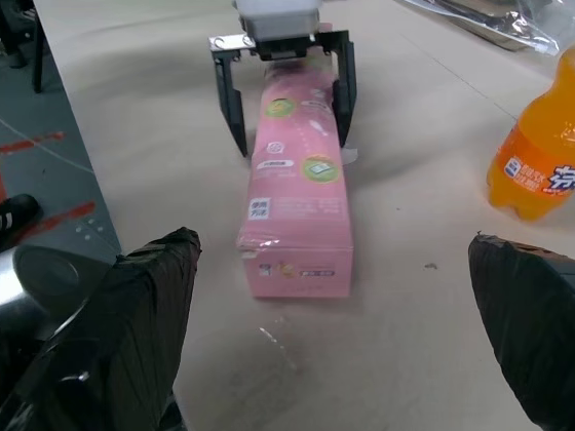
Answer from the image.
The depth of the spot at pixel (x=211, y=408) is 20.4 centimeters.
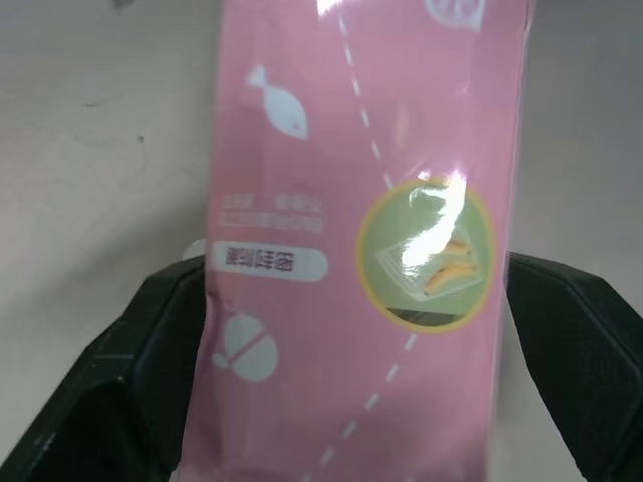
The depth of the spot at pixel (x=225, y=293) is 7.4 centimeters.
